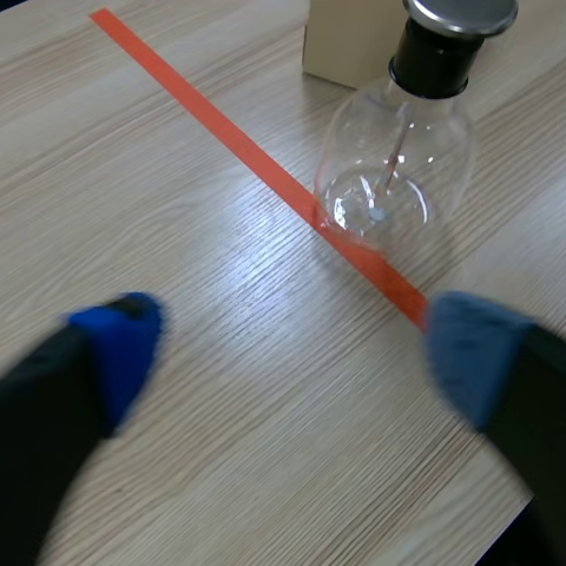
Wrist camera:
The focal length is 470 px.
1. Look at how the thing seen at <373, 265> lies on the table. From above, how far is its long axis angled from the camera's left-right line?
About 49 deg.
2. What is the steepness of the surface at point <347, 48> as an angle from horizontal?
About 80 deg.
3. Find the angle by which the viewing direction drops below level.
About 63 deg.
